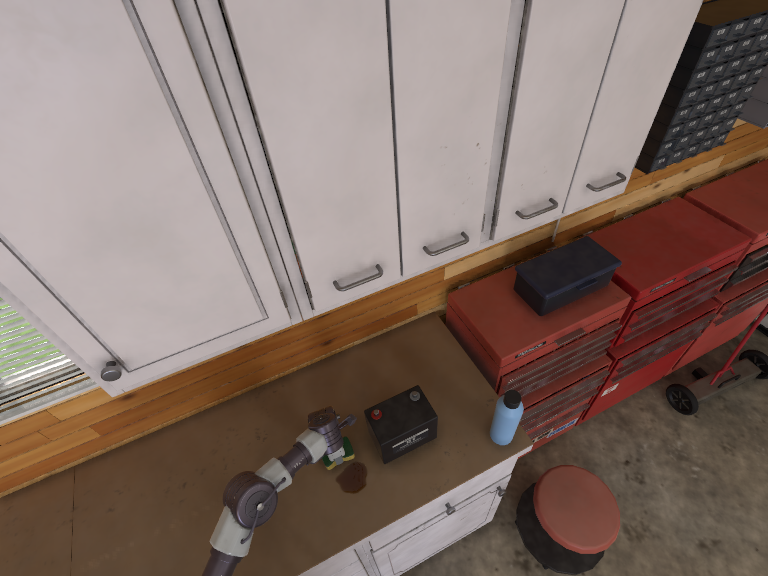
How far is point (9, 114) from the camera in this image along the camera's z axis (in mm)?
477

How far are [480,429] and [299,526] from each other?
618mm

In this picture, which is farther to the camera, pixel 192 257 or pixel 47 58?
pixel 192 257

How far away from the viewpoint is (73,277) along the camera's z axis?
0.631m

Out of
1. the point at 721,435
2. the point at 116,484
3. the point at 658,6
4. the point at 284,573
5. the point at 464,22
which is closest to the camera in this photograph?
the point at 464,22

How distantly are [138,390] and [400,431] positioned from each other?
0.807 m

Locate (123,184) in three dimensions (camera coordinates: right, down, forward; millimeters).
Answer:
(-358, -142, 577)

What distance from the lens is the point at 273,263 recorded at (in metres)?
0.807

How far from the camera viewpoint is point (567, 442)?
2200mm

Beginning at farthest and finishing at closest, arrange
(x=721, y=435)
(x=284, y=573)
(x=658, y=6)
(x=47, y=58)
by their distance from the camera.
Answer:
(x=721, y=435) → (x=284, y=573) → (x=658, y=6) → (x=47, y=58)

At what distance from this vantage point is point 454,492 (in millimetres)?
1279

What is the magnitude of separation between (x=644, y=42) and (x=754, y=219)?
1395 millimetres

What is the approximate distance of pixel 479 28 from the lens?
0.662 meters

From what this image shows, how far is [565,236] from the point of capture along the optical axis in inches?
69.88

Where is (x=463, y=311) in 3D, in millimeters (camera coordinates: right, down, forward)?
(289, 86, 1528)

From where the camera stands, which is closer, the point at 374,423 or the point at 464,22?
the point at 464,22

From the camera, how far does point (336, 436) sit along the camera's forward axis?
1.057 metres

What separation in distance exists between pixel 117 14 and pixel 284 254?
429mm

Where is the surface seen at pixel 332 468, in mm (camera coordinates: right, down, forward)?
(-160, 561, 1306)

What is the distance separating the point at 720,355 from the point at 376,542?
237.1 cm

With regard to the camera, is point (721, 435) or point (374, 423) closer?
point (374, 423)

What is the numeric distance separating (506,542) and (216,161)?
2.034 meters

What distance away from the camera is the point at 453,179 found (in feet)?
2.779
